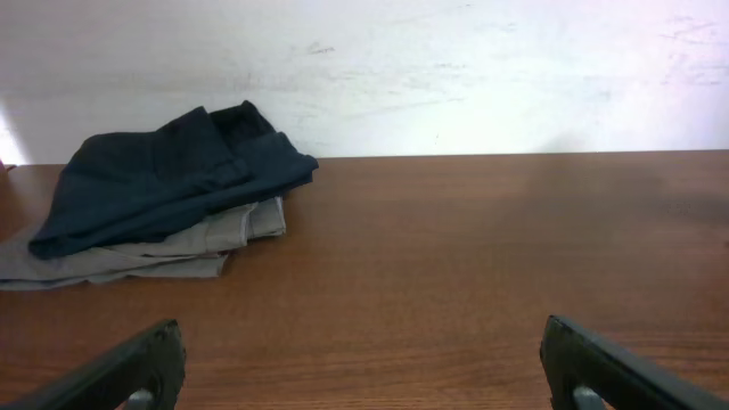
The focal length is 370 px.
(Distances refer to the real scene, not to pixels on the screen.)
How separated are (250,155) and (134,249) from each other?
182mm

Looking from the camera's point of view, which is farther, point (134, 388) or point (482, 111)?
point (482, 111)

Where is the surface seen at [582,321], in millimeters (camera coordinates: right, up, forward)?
(187, -99, 314)

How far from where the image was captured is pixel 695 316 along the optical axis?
1.041 feet

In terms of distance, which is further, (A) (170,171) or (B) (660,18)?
(B) (660,18)

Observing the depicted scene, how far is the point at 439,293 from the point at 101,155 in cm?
48.1

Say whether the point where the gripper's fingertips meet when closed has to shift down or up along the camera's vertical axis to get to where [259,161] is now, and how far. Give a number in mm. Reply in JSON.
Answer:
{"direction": "up", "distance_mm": 92}

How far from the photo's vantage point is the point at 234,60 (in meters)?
0.551

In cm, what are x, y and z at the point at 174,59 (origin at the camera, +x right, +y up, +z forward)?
(-28.3, 21.9, 54.9)

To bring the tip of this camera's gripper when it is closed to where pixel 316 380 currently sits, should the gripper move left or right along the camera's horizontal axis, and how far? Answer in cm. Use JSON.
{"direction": "left", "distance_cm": 3.4}

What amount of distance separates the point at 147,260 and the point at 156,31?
0.360 meters

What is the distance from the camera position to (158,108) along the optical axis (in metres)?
0.583

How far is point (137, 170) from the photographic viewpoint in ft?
1.594

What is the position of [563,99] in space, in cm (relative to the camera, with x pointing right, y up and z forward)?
(31.8, 17.0, 58.7)

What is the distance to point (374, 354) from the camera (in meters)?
0.289

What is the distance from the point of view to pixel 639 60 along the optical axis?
56.1 centimetres

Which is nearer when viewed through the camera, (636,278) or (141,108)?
(636,278)

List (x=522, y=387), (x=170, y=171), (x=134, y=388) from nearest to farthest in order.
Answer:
(x=134, y=388), (x=522, y=387), (x=170, y=171)

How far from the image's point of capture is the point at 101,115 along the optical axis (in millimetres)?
586

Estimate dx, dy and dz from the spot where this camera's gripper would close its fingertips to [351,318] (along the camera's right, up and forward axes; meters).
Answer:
(-0.010, -0.064, 0.226)

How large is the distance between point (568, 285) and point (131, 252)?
0.427 m

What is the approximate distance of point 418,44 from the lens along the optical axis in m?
0.545

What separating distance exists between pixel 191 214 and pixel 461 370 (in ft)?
0.987

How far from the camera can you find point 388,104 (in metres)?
0.586

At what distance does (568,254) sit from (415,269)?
0.555 feet

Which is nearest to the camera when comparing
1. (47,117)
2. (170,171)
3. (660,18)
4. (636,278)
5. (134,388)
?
(134,388)

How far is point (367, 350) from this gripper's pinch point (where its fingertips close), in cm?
21.3
